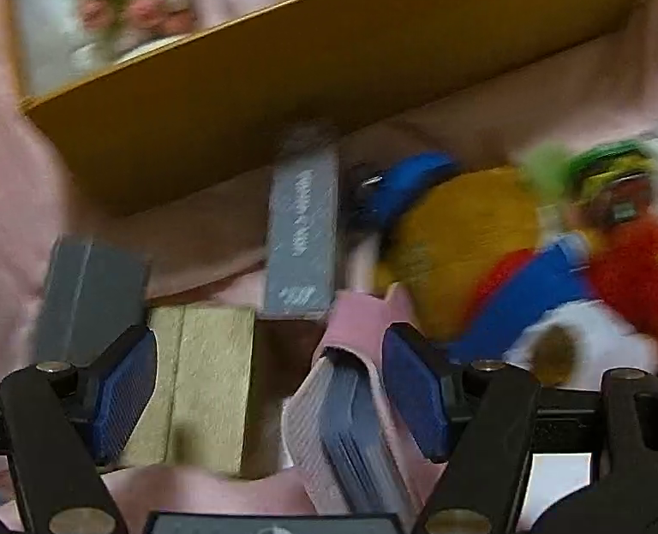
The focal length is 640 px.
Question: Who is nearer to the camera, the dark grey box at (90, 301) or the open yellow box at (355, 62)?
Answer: The dark grey box.

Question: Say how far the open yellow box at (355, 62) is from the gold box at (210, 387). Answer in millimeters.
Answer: 133 millimetres.

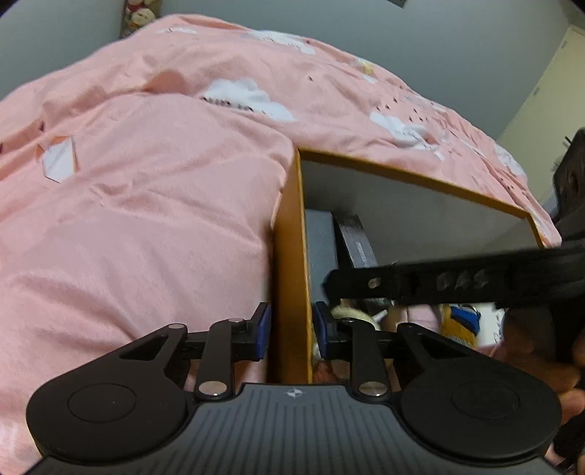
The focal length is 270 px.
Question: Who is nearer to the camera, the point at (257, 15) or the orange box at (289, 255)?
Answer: The orange box at (289, 255).

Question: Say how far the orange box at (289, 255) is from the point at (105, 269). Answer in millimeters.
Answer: 101 millimetres.

